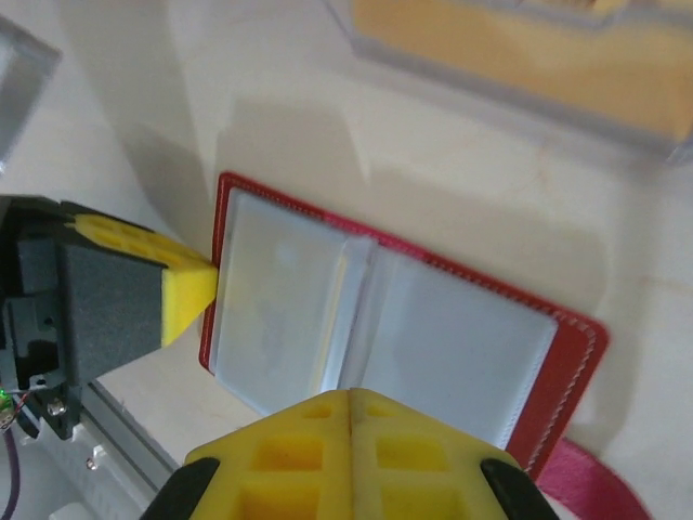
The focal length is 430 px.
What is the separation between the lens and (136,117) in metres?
0.216

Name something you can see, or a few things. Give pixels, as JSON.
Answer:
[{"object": "grey-clear pockets", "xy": [369, 326]}]

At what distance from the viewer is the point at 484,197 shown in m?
0.130

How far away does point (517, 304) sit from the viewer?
0.126 meters

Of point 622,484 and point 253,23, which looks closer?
point 622,484

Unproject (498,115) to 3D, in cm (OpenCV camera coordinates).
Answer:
(4.5, -4.2, 12.4)

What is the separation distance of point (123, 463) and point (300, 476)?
0.306 meters

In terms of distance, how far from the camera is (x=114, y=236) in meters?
0.170

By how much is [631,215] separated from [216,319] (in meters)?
0.167

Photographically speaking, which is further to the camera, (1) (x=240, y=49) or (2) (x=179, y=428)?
(2) (x=179, y=428)

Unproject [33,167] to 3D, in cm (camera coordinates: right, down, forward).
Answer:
(-21.5, -6.4, 29.0)

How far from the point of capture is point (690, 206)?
0.340 ft

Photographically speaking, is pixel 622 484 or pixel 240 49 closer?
pixel 622 484

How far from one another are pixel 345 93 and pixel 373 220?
1.79 inches

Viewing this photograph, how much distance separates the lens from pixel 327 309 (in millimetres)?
161

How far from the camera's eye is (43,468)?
37.2 cm

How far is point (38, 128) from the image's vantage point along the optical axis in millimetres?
275

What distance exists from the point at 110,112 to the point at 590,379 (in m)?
0.251
